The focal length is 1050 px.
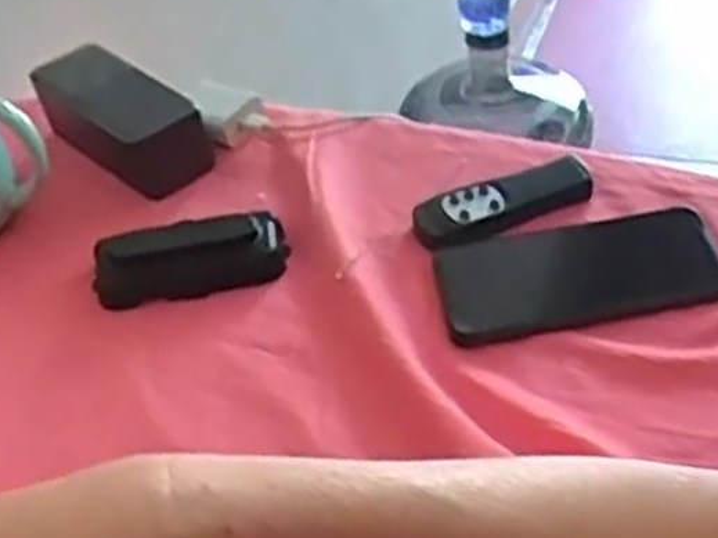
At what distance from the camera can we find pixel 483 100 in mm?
1436

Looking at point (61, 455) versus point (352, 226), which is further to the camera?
point (352, 226)

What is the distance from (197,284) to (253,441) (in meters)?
0.127

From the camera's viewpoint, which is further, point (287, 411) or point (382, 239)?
point (382, 239)

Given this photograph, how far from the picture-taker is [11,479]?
1.848 feet

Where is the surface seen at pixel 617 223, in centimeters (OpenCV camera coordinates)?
(15.8, -2.8, 63.4)

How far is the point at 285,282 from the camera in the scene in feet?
2.091

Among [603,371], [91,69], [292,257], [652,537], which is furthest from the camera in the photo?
[91,69]

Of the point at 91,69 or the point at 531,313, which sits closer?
the point at 531,313

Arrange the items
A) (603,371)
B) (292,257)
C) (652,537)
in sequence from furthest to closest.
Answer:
(292,257) > (603,371) > (652,537)

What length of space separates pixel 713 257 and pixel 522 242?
0.373ft

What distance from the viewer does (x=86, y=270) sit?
672 mm

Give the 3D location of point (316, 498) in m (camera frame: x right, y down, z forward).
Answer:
(-0.011, 0.061, 0.285)

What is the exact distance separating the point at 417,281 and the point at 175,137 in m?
0.210

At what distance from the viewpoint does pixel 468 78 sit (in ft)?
4.645

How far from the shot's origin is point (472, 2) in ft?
4.243

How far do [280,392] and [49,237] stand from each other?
214 millimetres

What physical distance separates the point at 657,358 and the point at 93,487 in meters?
0.357

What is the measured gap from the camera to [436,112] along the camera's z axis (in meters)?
1.420

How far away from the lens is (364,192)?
0.676 meters

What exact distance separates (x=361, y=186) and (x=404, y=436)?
8.07 inches

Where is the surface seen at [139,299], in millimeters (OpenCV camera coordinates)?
(-128, 18, 653)

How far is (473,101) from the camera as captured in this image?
1.428 m
